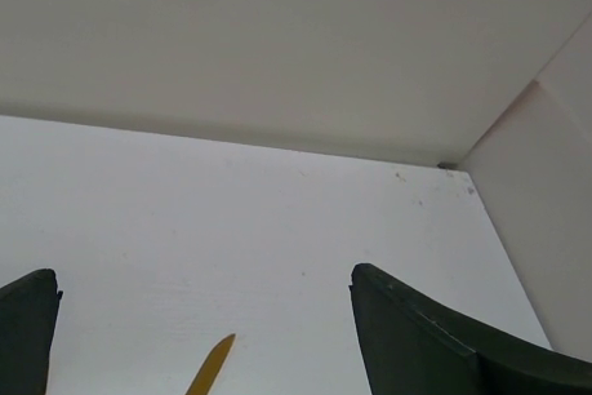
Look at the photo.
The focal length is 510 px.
1. Distance of the gold knife near (203, 389) from the gripper fingertips?
A) 0.131 m B) 0.620 m C) 0.286 m
C)
